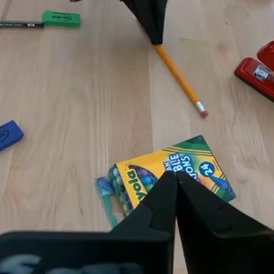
Prompt: Compute the depth of pixel (189, 101) in camera coordinates. [centimeters]
Response: The depth is 31.0 cm.

Prompt: So how much further back is pixel (150, 26) than pixel (208, 170), then? [centimeters]
Response: Around 8.5 cm, I think.

Prompt: Depth order question: does pixel (171, 142) come after pixel (222, 35) going away from the camera? True or false?
Response: false

Prompt: What depth would a depth sensor at the camera report for the orange pencil at (176, 76)? [centimeters]
Response: It's about 32.1 cm away.

Prompt: how far is the orange pencil at (176, 76) from pixel (171, 142) in real life
[centimeters]
Response: roughly 9.6 cm

